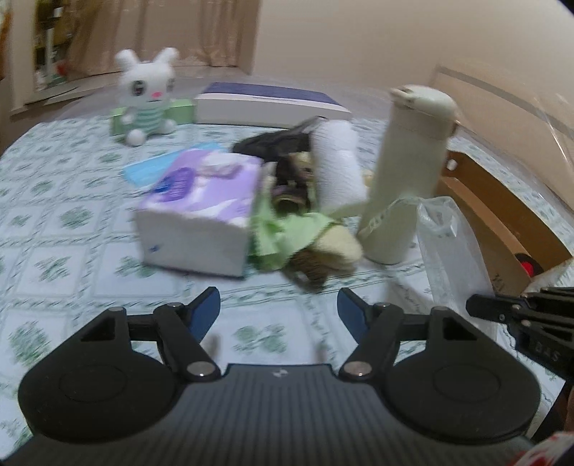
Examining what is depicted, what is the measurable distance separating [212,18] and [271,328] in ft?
6.921

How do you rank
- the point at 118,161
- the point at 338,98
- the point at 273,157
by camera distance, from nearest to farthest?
the point at 273,157, the point at 118,161, the point at 338,98

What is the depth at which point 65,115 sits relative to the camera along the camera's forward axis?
1.821ft

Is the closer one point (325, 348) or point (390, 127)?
point (325, 348)

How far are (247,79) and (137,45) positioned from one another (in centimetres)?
114.0

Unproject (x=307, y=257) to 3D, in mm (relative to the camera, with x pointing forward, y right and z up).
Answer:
(230, 24, -26)

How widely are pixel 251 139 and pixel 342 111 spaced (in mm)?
328

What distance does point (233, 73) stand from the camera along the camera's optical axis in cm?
134.3

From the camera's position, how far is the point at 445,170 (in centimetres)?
48.9

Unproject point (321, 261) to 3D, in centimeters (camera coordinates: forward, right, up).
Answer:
(25.6, 4.0, -3.3)

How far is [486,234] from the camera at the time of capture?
24.4cm

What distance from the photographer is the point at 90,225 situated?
0.831 feet

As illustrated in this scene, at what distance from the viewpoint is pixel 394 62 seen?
133.7cm

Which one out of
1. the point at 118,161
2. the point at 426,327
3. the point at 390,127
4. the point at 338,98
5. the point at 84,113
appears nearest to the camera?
the point at 426,327

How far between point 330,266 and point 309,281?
30 millimetres

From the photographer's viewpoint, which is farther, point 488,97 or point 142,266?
point 488,97

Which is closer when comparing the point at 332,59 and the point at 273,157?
the point at 273,157

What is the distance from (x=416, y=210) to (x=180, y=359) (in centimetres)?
24.4

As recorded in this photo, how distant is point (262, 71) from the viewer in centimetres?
123.5

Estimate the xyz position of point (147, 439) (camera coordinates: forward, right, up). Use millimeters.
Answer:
(34, -25, -40)

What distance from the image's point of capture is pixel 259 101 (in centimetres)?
53.9

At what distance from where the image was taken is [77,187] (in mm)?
304

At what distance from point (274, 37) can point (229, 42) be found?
695 mm
